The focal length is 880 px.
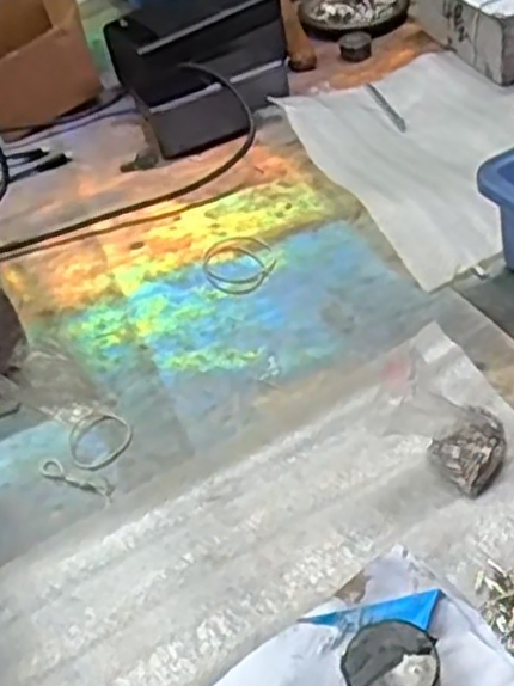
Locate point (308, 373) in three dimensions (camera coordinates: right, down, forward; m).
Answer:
(0.033, 0.019, 0.555)

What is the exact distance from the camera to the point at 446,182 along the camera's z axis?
642 mm

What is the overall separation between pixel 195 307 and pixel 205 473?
0.149 metres

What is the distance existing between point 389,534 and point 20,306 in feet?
1.086

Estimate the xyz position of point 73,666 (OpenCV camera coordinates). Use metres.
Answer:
(-0.087, 0.154, 0.425)

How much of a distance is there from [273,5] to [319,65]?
69 millimetres

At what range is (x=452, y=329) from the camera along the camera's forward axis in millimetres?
563

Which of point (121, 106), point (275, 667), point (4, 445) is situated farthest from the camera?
point (121, 106)

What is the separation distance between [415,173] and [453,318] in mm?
144

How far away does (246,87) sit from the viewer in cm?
73.2

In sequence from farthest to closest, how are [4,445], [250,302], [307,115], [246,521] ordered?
[307,115] > [250,302] > [4,445] > [246,521]

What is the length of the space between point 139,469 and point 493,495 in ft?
0.665

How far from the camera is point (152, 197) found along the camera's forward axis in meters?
0.712

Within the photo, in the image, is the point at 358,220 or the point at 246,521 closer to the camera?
the point at 246,521

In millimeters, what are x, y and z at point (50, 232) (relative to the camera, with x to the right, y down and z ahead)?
(-161, -86, 704)

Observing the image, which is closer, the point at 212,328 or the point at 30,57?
the point at 212,328

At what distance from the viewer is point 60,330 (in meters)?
0.607

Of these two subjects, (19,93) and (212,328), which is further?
(19,93)

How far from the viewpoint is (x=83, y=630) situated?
0.438 m

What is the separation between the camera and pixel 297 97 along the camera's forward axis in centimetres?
75.1

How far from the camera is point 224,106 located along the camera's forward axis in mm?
734

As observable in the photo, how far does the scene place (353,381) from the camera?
53.8 cm

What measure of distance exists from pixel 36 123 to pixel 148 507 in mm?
437
